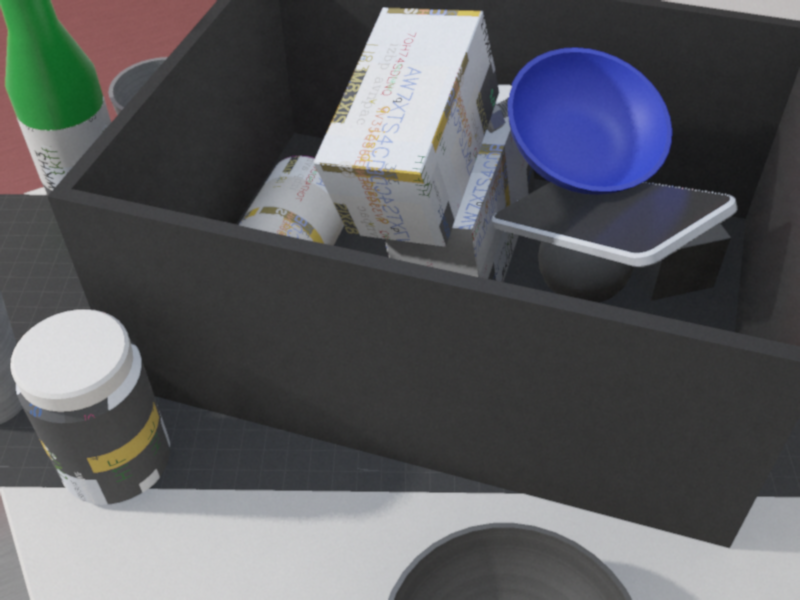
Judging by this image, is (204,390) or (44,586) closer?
(44,586)

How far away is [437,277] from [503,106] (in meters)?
0.22

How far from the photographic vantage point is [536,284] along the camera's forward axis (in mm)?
680

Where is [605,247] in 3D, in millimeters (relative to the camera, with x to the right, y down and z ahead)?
(114, -29, 514)

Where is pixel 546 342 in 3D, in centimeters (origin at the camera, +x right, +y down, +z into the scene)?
(7.3, 2.1, 45.9)

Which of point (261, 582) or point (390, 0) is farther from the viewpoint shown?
point (390, 0)

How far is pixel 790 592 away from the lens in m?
0.52

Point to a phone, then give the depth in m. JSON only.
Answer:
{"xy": [617, 220], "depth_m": 0.539}

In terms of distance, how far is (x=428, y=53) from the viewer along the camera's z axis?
55.9 centimetres

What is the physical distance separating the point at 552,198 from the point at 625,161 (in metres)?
0.05

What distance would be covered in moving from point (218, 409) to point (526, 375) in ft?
0.73

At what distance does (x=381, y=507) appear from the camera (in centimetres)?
56.0

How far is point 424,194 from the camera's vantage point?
52.7cm

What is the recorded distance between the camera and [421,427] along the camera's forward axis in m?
0.55

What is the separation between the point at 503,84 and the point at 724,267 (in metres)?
0.22

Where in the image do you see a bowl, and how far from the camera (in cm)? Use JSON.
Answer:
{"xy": [588, 121], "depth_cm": 61.2}

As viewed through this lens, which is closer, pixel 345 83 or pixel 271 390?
pixel 271 390

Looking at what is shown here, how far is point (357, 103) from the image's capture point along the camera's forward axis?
1.809 feet

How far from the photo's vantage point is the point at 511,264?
0.69 meters
